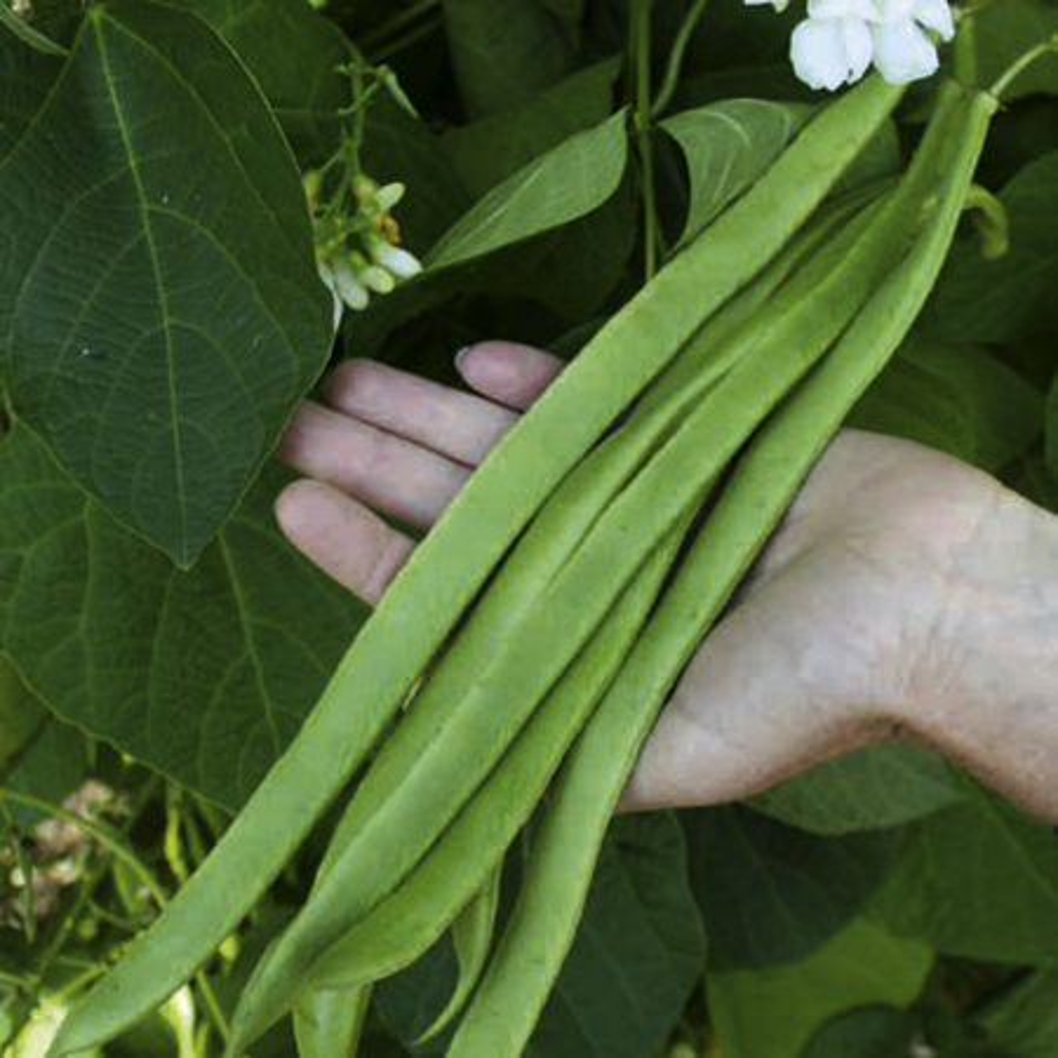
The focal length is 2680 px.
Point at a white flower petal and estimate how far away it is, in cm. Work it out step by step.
Position in the image: (831, 52)
Endpoints: (791, 57), (871, 43)
Size in the image = sqrt((871 - 791)^2 + (57 - 43)^2) = 81 px
Actual size: about 1.9 cm
Depth = focal length * actual size / size in the image = 2680 * 1.9 / 81 = 62.9 cm
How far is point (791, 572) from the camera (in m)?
0.666
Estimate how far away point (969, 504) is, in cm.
66.8
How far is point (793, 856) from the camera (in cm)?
85.9
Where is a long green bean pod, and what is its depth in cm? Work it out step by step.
Position in the image: (581, 598)
Endpoints: (236, 1021), (920, 175)
Size in the image = sqrt((920 - 236)^2 + (1021 - 175)^2) = 1088 px
Actual size: about 25.2 cm
Depth = focal length * actual size / size in the image = 2680 * 25.2 / 1088 = 62.1 cm
